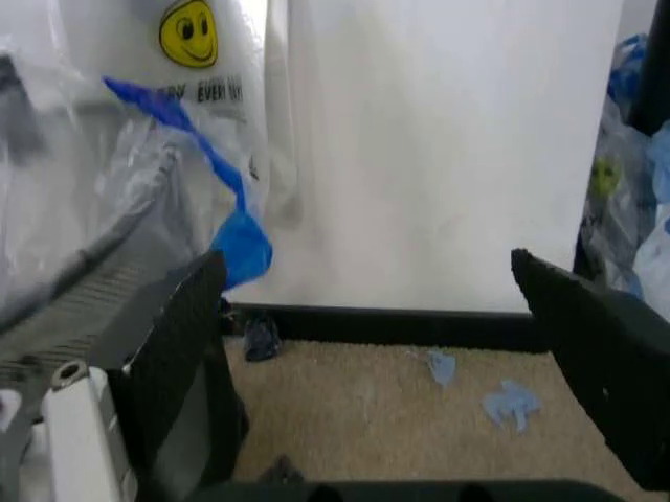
Report the depth value at pixel 338,40.
[A] 44.1 cm [B] 76.0 cm
=> [A] 44.1 cm
Pick the farther one: pixel 411,268 or pixel 170,407.
[A] pixel 170,407 [B] pixel 411,268
=> [B] pixel 411,268
camera to pixel 376,201 distance pls
[A] 49.9 cm [B] 97.0 cm
=> [A] 49.9 cm
If I'm looking through this camera, how far away is pixel 326,74?
[A] 88.6 cm [B] 45.7 cm
=> [B] 45.7 cm
How far from pixel 574,432 is pixel 376,201?
[A] 59.7 cm [B] 34.0 cm
=> [B] 34.0 cm
Tell me how far it is between pixel 338,40 and pixel 326,74.
[A] 2.2 cm [B] 3.6 cm
=> [B] 3.6 cm
What's the depth of pixel 258,402 in this frame?
[A] 92.3 cm [B] 50.0 cm [C] 27.1 cm [D] 14.7 cm
=> [B] 50.0 cm
